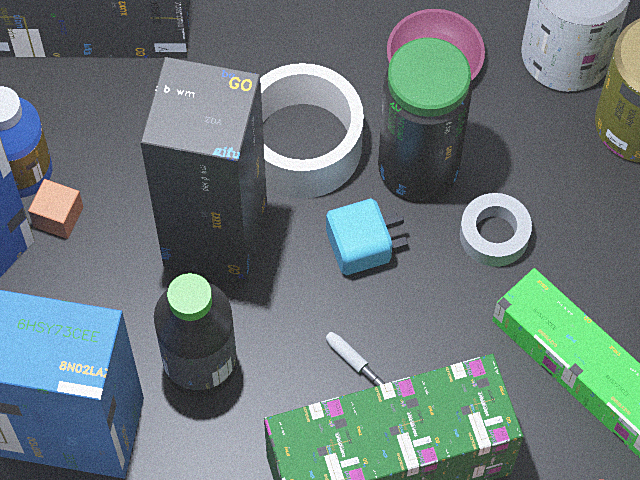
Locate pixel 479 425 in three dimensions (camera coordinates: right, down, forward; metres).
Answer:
(0.110, 0.128, 1.237)

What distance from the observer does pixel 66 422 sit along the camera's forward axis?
121.3 centimetres

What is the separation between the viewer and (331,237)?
1.374 metres

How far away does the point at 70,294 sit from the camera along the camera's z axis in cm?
137.3

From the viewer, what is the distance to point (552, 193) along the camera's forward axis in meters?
1.411

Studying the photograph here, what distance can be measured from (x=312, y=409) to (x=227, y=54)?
1.170 feet

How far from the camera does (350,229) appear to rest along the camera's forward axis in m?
1.356

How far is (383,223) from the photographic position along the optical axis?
4.463 feet

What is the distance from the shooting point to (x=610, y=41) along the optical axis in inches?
54.81

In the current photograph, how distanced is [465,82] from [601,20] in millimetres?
142

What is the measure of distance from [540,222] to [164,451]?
343 mm

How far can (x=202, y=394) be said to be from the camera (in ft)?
4.378

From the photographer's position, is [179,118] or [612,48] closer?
[179,118]

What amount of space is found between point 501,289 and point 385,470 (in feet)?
0.711

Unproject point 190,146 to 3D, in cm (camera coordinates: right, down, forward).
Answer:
(-8.7, -6.3, 119.5)

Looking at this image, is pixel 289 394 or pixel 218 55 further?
pixel 218 55

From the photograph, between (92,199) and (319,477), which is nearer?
(319,477)

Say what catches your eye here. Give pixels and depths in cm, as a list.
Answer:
- cube (56, 208): 137.1 cm
